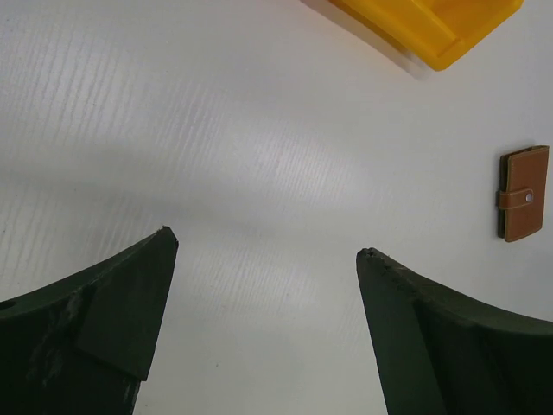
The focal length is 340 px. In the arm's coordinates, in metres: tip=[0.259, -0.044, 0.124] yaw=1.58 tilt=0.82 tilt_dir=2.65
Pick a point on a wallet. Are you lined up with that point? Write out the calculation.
Wallet: at (523, 168)
Spot straight below the gripper: (200, 213)
Offset right in the picture ≈ 0.366 m
Offset up in the picture ≈ 0.025 m
Picture right, in the arm's axes = (cos(yaw), sin(yaw)) = (cos(1.58), sin(1.58)) = (-0.009, 1.000)
Picture up, in the arm's axes = (-sin(yaw), cos(yaw)) = (-1.000, -0.009)
Move = offset right × picture right + offset up × picture up = 0.366 × (-0.009, 1.000) + 0.025 × (-1.000, -0.009) = (-0.028, 0.366) m
New position = tip + move = (0.259, -0.044) + (-0.028, 0.366) = (0.231, 0.322) m
Length of the move = √((-0.028)² + 0.366²) = 0.367 m
Lined up (within 0.02 m)? 0.367 ≥ 0.02, so no
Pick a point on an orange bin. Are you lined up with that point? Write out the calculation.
Orange bin: at (441, 30)
Spot straight below the gripper: (200, 213)
Offset right in the picture ≈ 0.181 m
Offset up in the picture ≈ 0.136 m
Picture right, in the arm's axes = (cos(yaw), sin(yaw)) = (cos(1.58), sin(1.58)) = (-0.009, 1.000)
Picture up, in the arm's axes = (-sin(yaw), cos(yaw)) = (-1.000, -0.009)
Move = offset right × picture right + offset up × picture up = 0.181 × (-0.009, 1.000) + 0.136 × (-1.000, -0.009) = (-0.138, 0.180) m
New position = tip + move = (0.259, -0.044) + (-0.138, 0.180) = (0.121, 0.136) m
Length of the move = √((-0.138)² + 0.180²) = 0.227 m
Lined up (within 0.02 m)? 0.227 ≥ 0.02, so no
